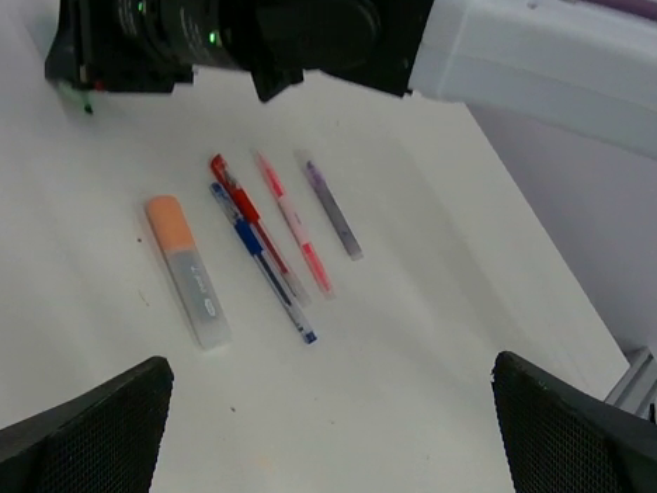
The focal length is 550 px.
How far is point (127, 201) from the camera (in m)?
0.401
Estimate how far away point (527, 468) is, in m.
0.122
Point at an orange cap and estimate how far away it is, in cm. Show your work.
Position in the image: (164, 211)
Edges: (158, 197), (179, 250)
Span in the image = sqrt((179 - 158)^2 + (250 - 197)^2) = 57 px
Actual span: about 4.3 cm
Distance from the camera = focal length * actual span / span in the image = 550 * 4.3 / 57 = 41.5 cm
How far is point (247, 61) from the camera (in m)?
0.285
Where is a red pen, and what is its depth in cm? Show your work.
Position in the image: (218, 165)
Edges: (213, 158), (307, 304)
Span in the image = sqrt((307 - 213)^2 + (304 - 158)^2) = 174 px
Actual span: about 14.4 cm
Distance from the camera = focal length * actual span / span in the image = 550 * 14.4 / 174 = 45.5 cm
